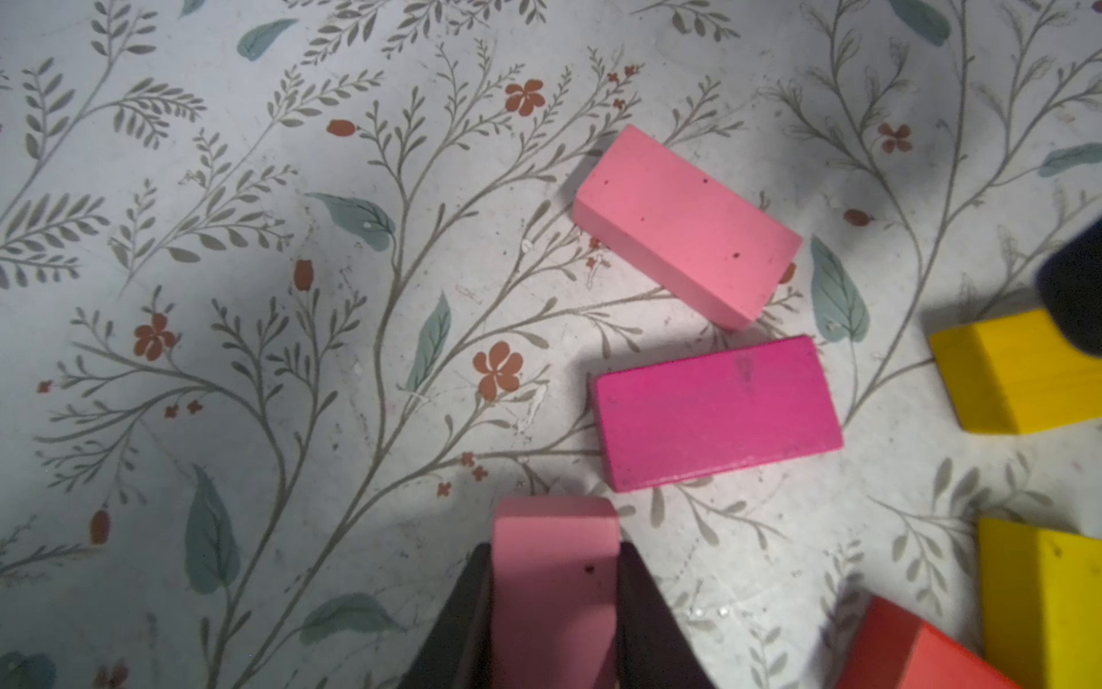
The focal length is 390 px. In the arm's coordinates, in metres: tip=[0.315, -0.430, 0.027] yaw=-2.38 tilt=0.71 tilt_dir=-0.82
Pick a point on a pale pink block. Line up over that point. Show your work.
Pale pink block: pixel (555, 595)
Spot straight below the gripper: (550, 562)
Gap right in the picture ≈ 0.001 m
Gap up in the picture ≈ -0.002 m
Picture right, in the arm's axes = (cos(yaw), sin(yaw)) = (cos(-2.38), sin(-2.38)) = (-0.724, -0.690)
Picture up, in the arm's axes = (-sin(yaw), cos(yaw)) = (0.690, -0.724)
Move = gap right × picture right + gap up × picture up = 0.001 × (-0.724, -0.690) + (-0.002) × (0.690, -0.724) = (-0.002, 0.001) m
New position = tip + move = (0.315, -0.430) + (-0.002, 0.001) = (0.313, -0.429) m
Distance to move = √((-0.002)² + 0.001²) = 0.002 m
Lined up before moving (within 0.02 m)? 0.002 < 0.02, so yes
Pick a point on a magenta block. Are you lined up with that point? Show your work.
Magenta block: pixel (716, 411)
Spot straight below the gripper: (550, 562)
Gap right in the picture ≈ 0.043 m
Gap up in the picture ≈ 0.034 m
Picture right, in the arm's axes = (cos(yaw), sin(yaw)) = (cos(-2.38), sin(-2.38)) = (-0.724, -0.690)
Picture up, in the arm's axes = (-sin(yaw), cos(yaw)) = (0.690, -0.724)
Move = gap right × picture right + gap up × picture up = 0.043 × (-0.724, -0.690) + 0.034 × (0.690, -0.724) = (-0.008, -0.054) m
New position = tip + move = (0.315, -0.430) + (-0.008, -0.054) = (0.307, -0.484) m
Distance to move = √((-0.008)² + (-0.054)²) = 0.055 m
Lined up (within 0.02 m)? 0.055 ≥ 0.02, so no
